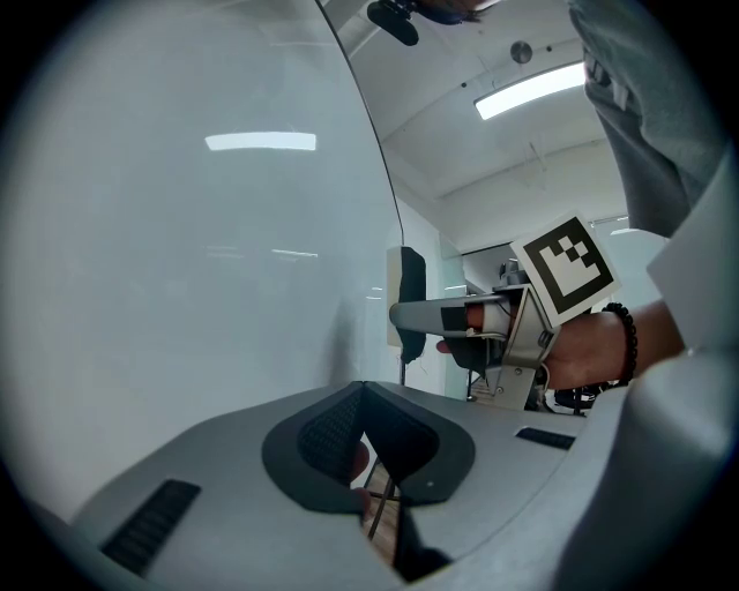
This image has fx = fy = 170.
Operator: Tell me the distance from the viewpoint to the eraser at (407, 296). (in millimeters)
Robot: Depth: 184 mm.
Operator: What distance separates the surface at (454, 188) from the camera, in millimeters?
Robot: 2398 mm, roughly.
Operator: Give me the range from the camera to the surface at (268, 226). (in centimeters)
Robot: It's 10.1 cm away.
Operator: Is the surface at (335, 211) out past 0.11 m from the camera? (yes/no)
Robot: Yes.
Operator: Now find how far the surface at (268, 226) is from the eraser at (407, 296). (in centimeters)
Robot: It comes to 14.3 cm.
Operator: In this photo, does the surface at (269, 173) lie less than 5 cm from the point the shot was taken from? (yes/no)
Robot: No.
